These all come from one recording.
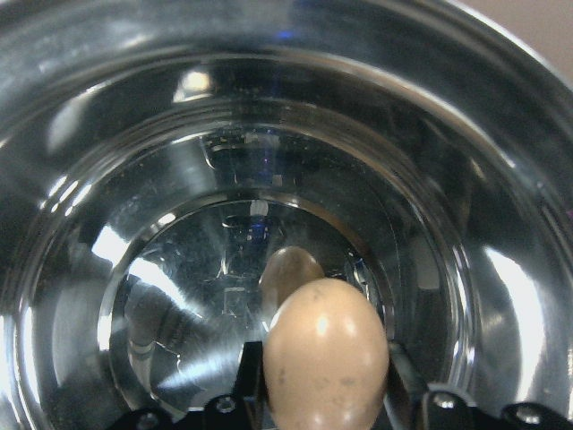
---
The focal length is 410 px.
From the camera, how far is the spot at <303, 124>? 162 mm.
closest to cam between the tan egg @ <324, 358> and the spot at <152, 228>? The tan egg @ <324, 358>.
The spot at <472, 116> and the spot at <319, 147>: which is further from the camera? The spot at <319, 147>.
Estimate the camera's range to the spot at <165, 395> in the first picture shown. 191 mm.
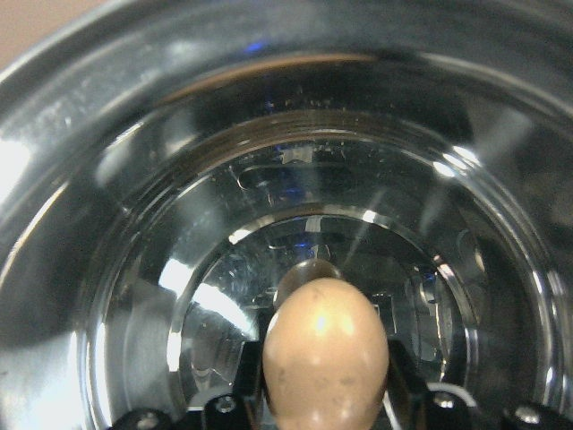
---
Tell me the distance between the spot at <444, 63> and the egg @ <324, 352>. 84 mm.
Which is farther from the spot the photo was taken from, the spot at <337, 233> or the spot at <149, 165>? The spot at <337, 233>.
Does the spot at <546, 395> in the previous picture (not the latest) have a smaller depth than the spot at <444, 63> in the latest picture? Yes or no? No.
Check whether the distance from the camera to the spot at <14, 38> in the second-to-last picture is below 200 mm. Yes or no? Yes.
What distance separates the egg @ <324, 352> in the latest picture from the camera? 119 mm.
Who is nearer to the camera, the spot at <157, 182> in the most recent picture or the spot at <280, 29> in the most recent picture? The spot at <280, 29> in the most recent picture.
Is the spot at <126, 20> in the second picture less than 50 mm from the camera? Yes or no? No.
